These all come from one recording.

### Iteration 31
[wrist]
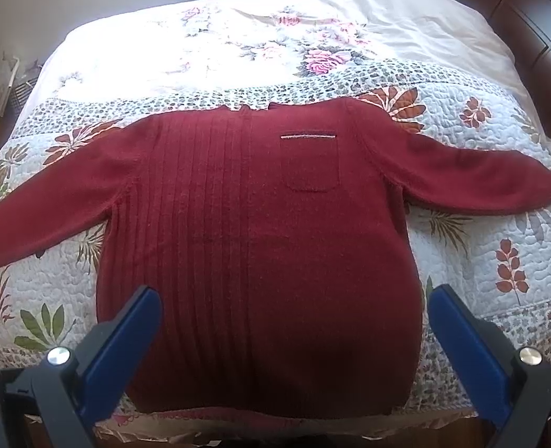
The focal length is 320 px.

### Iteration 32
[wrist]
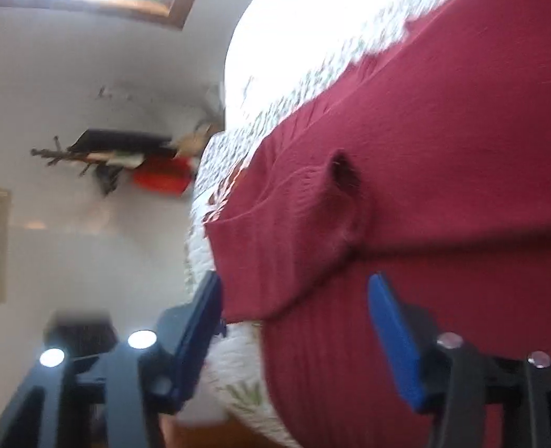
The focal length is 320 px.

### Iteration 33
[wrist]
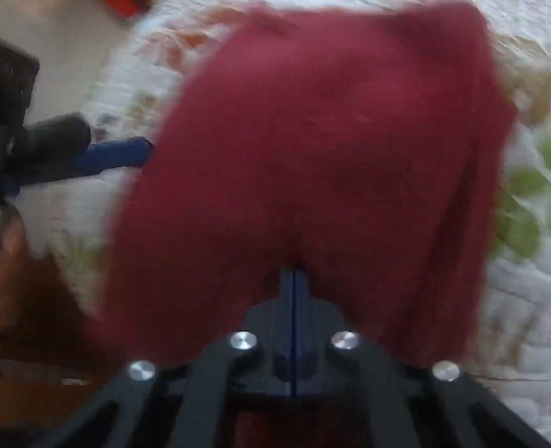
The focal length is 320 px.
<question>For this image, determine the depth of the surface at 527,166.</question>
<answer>Approximately 0.141 m.</answer>
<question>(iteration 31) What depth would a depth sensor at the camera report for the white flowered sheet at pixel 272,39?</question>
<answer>Maybe 0.994 m.</answer>
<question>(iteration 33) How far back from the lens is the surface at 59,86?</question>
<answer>Its depth is about 1.820 m.</answer>
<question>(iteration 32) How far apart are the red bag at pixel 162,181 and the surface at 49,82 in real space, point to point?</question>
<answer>Straight line: 1.420 m.</answer>
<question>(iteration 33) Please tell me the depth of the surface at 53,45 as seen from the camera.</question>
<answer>About 1.617 m.</answer>
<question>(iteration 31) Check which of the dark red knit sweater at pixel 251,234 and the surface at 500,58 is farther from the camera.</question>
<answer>Farther: the surface at 500,58</answer>
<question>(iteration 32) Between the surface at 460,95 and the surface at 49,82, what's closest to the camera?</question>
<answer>The surface at 460,95 sits closer.</answer>
